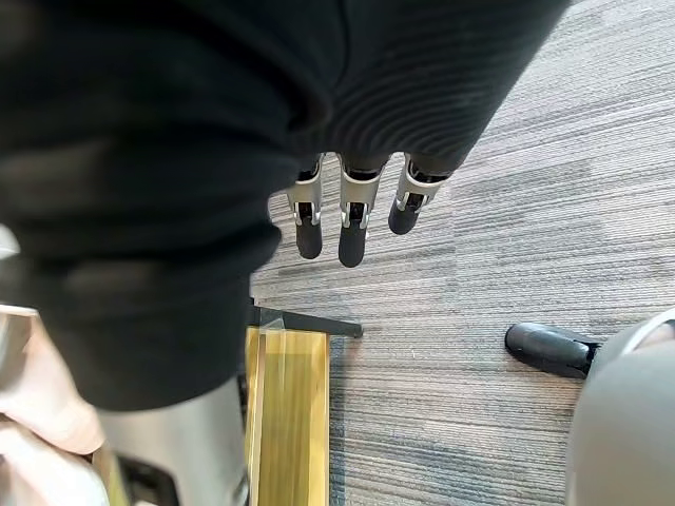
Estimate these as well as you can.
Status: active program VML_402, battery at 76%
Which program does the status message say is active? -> VML_402
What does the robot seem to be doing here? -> Unclear; its hand is just held over the floor
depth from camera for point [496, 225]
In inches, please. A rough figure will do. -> 21 inches
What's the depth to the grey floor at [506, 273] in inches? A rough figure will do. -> 20 inches
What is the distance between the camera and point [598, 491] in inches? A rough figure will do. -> 6 inches
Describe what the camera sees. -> A black robotic hand with silver and black fingers hangs over a grey, streaky carpet. A yellow object with a black bar at its end is at the bottom, partly behind the hand. On the right is a rounded pale grey object with a dark foot-like piece beside it.
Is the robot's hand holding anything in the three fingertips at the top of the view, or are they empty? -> Those three fingertips look empty.
